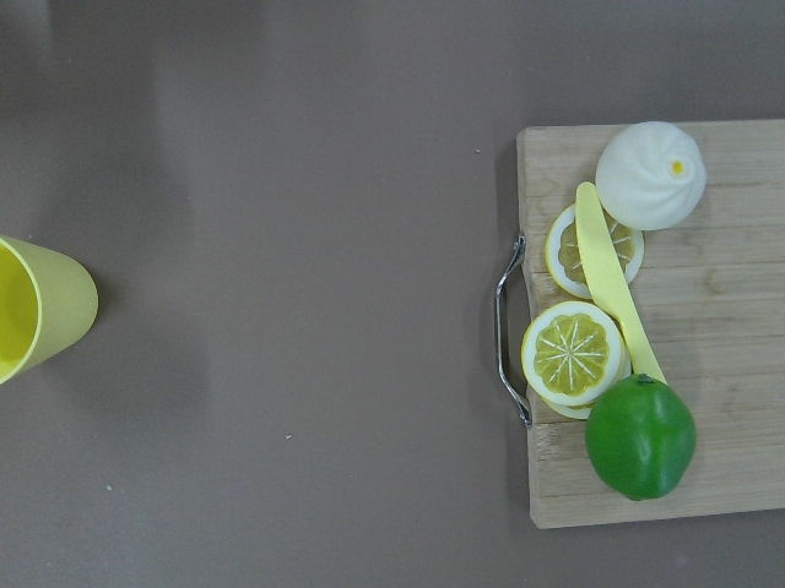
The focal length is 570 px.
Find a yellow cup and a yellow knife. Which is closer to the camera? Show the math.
Yellow cup: pixel (47, 290), depth ≈ 26.0 cm
Yellow knife: pixel (604, 272), depth ≈ 32.9 cm
Compare the depths: 26.0 < 32.9
Closer: yellow cup
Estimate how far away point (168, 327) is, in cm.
33.5
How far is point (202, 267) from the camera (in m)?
0.336
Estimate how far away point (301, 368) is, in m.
0.342
